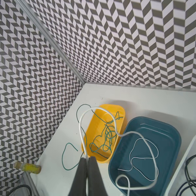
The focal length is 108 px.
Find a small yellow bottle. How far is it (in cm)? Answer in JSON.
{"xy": [29, 167], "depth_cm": 61.9}
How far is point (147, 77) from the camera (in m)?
0.502
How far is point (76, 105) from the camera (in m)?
0.823
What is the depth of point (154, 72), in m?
0.459
